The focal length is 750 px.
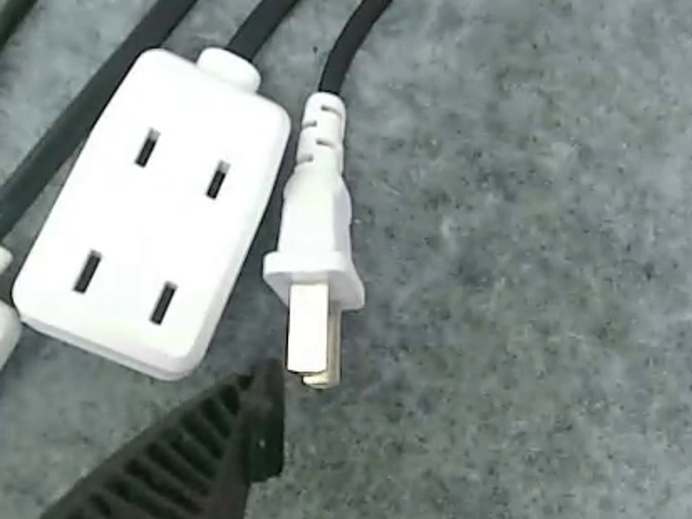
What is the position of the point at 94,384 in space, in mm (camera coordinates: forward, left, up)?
(131, 44, -22)

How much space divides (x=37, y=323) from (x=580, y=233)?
104 millimetres

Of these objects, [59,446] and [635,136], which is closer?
[59,446]

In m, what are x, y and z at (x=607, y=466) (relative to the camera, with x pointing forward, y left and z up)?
(0.150, -0.052, -0.041)

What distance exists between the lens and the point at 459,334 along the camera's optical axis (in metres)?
0.15

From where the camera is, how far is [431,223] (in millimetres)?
149

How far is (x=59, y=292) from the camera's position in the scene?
112 millimetres

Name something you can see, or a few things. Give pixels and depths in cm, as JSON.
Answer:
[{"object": "socket", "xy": [154, 231], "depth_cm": 11.7}, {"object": "loose plug", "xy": [314, 256], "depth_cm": 12.3}]

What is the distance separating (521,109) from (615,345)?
2.05 inches

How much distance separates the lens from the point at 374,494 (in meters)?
0.14

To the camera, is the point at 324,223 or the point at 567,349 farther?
the point at 567,349

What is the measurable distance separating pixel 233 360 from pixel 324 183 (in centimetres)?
3.6

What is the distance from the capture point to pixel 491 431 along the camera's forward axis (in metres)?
0.14

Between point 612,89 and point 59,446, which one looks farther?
point 612,89

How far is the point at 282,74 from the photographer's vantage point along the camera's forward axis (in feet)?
0.48

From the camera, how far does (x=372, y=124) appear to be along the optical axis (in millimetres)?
149

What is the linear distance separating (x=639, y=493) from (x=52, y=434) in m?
0.11

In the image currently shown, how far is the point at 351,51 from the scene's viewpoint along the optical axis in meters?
0.15
